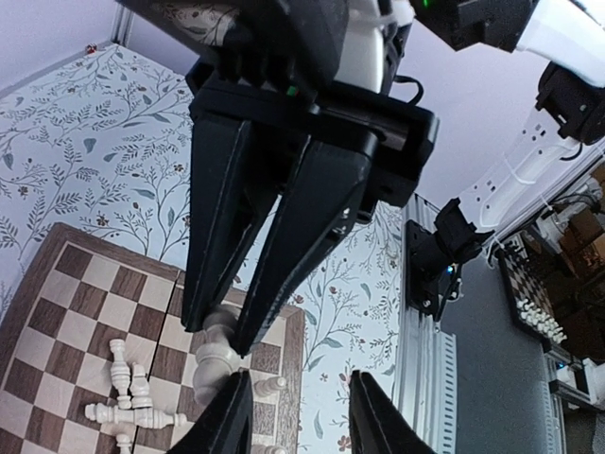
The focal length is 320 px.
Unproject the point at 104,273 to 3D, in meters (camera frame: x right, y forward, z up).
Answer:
(-0.184, 0.263, -0.048)

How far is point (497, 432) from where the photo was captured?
0.384 m

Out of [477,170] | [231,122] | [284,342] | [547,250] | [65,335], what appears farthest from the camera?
[547,250]

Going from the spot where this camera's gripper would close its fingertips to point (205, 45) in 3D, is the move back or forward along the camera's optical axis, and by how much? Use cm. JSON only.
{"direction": "back", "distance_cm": 3.4}

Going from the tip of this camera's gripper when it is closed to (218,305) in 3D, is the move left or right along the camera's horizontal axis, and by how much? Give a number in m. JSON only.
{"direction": "left", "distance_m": 0.032}

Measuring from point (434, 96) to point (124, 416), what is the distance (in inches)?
26.52

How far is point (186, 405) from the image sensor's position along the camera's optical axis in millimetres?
231

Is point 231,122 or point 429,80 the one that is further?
point 429,80

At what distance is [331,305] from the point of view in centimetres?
40.2

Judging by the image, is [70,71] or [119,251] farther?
[70,71]

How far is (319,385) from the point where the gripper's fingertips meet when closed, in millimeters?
266

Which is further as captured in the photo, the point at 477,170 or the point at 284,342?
the point at 477,170

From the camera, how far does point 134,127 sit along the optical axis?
42.4 centimetres

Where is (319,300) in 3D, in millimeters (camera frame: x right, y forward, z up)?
(24, 400, -98)

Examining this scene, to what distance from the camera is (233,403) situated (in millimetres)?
75

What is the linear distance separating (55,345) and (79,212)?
0.533 feet

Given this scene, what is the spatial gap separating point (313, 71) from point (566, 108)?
36.8 cm

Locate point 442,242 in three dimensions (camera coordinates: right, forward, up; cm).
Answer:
(22.7, 48.0, -3.2)

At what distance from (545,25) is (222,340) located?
0.868 ft

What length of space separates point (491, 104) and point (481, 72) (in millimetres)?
72

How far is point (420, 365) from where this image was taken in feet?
1.332

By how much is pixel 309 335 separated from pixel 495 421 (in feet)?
1.223

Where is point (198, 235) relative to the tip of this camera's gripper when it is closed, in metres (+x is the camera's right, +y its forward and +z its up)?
(-0.035, 0.014, 0.047)

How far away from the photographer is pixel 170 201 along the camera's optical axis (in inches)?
14.98

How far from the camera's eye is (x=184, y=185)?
406 millimetres

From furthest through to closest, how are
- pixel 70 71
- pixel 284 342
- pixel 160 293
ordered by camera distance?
pixel 70 71 > pixel 284 342 > pixel 160 293

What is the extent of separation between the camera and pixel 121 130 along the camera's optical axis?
409mm
